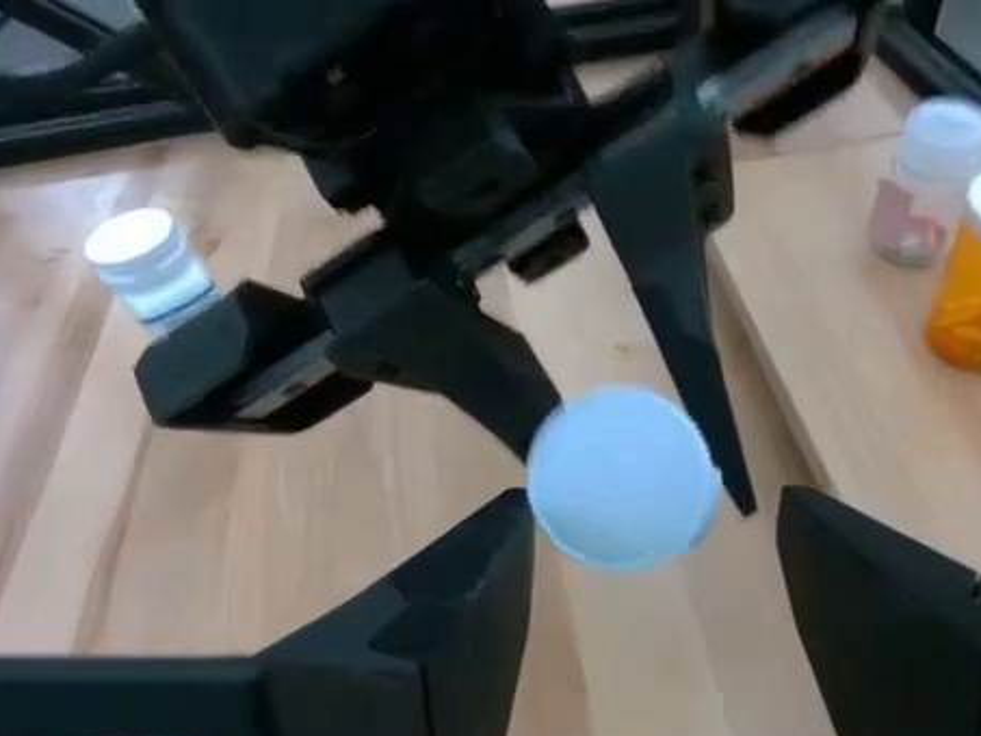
> In camera depth, does carrying the white cap at (620,468) to the white-capped bottle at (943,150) take it farther from the lens or closer to the lens?
farther
> Toward which side of the frame must the white-capped bottle be moved to get to the white cap at (620,468)? Say left or right.
left
> Given the white-capped bottle, is the white cap at (620,468) down or up from it in the picture?
down
